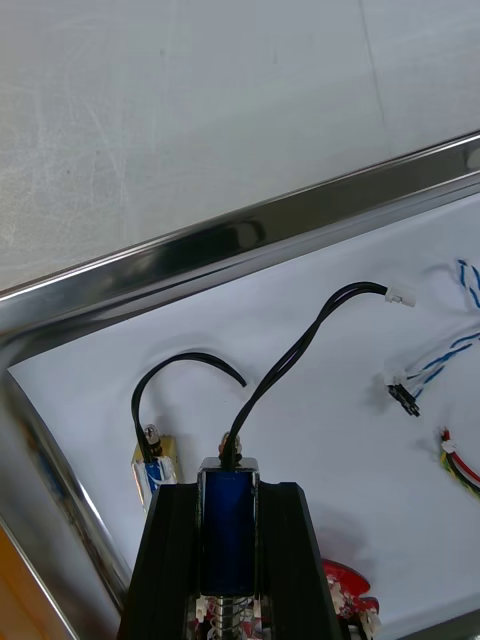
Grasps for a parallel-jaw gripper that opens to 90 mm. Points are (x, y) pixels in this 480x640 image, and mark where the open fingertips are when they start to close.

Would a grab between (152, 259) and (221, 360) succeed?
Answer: No

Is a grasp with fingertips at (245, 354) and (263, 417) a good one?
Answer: Yes

